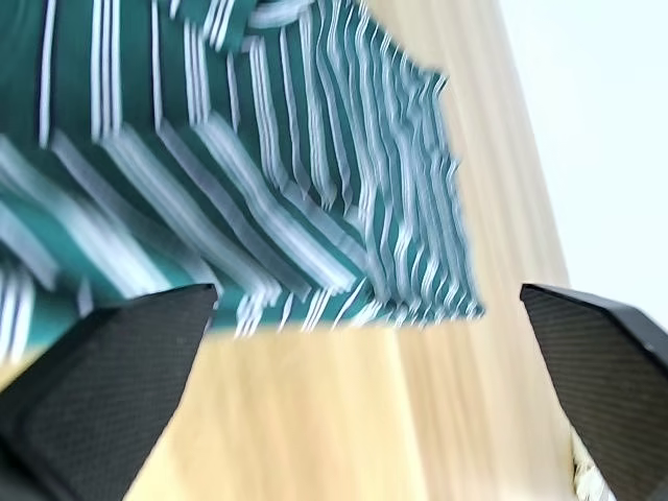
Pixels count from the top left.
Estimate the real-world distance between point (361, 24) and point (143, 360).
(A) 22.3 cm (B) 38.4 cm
(B)
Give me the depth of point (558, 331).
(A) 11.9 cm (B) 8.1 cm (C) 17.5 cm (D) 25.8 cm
(B)
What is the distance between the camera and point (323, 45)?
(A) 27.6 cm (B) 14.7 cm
(A)
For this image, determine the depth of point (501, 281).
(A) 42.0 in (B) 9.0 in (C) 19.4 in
(C)
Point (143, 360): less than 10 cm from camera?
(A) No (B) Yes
(B)
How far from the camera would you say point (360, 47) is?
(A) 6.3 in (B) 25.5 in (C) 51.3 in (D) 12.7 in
(D)
